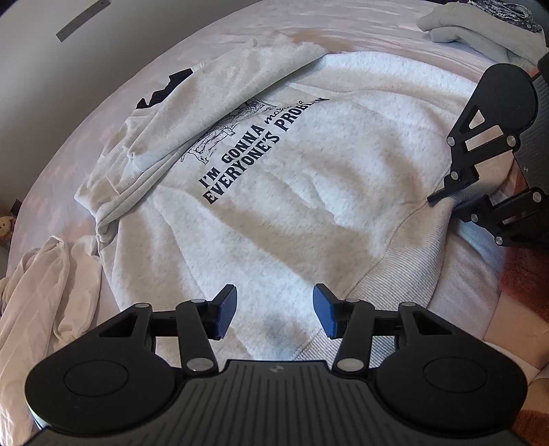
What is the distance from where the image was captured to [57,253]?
1.018 ft

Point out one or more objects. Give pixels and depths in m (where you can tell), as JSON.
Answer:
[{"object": "dark printed lettering", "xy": [254, 151], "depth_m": 0.302}, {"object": "folded pale garment", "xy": [470, 27]}, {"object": "grey sweatshirt", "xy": [308, 191], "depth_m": 0.251}, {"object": "pale bed sheet", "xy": [213, 45], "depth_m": 0.620}, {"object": "crumpled white garment", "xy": [45, 292]}]

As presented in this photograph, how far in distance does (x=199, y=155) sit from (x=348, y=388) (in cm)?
33.2

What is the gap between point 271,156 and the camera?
290 mm

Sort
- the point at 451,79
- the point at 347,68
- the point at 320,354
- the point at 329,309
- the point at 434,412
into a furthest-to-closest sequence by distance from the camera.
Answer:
the point at 347,68 → the point at 451,79 → the point at 320,354 → the point at 329,309 → the point at 434,412

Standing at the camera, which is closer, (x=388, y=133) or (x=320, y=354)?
(x=320, y=354)

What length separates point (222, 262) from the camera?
24.3 centimetres

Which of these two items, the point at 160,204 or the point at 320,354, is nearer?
the point at 320,354

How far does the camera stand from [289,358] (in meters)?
0.18

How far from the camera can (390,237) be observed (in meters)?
0.20

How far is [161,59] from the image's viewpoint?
792mm

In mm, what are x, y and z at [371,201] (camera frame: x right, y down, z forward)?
(88, -26, 223)

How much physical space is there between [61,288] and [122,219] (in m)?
0.15

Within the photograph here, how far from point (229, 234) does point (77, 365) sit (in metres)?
0.21

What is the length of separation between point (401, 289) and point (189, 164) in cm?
29.5

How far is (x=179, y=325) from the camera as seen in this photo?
81 millimetres

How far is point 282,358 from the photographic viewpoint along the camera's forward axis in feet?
0.60

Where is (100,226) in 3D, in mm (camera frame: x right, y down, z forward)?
(-242, -5, 293)
